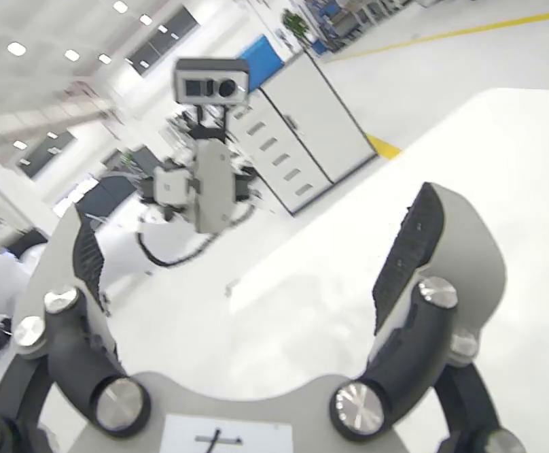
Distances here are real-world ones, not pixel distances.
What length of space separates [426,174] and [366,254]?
0.518 ft

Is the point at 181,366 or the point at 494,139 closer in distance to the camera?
the point at 494,139

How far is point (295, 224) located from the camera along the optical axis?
234.6 cm

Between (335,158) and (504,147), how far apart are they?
186.4 centimetres

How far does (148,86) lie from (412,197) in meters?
6.116

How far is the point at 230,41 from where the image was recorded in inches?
220.76

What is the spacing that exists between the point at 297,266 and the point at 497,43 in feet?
9.198

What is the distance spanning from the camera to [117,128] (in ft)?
18.322

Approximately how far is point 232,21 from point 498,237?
6451mm

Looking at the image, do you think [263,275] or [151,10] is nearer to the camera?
[263,275]

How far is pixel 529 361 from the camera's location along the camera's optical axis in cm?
26.1

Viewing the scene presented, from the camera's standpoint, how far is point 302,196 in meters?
2.357

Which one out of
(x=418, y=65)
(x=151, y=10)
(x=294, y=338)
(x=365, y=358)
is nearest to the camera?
(x=365, y=358)

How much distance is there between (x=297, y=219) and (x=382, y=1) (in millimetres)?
5080

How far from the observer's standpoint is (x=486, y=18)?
2.863 meters

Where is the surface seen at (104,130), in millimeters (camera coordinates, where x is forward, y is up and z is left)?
(5344, 1716, 3031)

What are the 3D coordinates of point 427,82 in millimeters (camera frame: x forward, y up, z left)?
(2765, 1211, -1303)

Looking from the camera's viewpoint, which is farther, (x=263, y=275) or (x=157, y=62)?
(x=157, y=62)

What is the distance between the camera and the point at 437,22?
3792 millimetres

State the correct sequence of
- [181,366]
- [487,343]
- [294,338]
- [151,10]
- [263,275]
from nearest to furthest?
[487,343], [294,338], [263,275], [181,366], [151,10]

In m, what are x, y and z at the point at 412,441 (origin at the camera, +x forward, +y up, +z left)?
(0.275, -0.165, -0.106)

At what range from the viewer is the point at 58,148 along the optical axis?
17.122 ft

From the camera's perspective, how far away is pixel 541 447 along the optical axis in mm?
220
